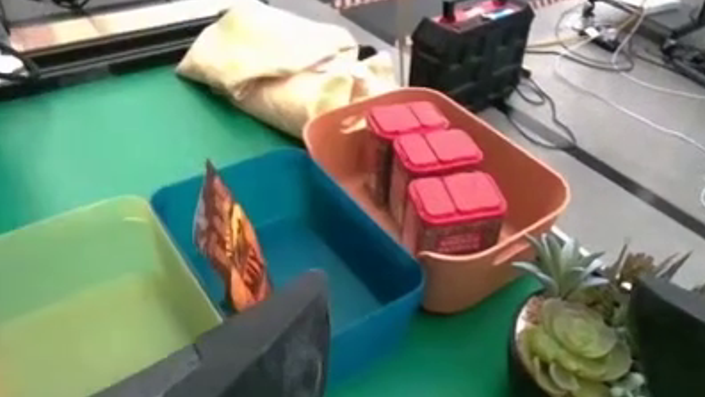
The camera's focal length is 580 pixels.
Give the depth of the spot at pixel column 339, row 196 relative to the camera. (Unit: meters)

0.455m

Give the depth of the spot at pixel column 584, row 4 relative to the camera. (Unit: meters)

3.096m

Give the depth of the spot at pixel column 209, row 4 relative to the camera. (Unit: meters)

0.854m

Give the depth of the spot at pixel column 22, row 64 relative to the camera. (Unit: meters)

0.673m

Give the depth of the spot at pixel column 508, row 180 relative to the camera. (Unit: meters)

0.485m

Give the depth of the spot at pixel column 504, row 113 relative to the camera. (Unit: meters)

2.285m

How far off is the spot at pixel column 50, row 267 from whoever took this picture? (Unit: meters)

0.434m

